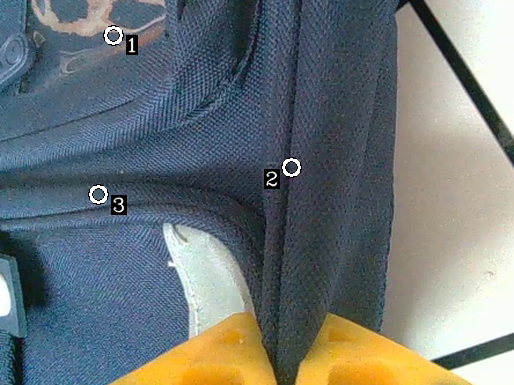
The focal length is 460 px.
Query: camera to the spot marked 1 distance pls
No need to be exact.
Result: I'd estimate 0.14 metres.
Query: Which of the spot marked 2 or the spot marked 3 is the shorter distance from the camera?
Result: The spot marked 2, I think.
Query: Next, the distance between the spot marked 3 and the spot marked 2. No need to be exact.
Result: Roughly 0.08 metres.
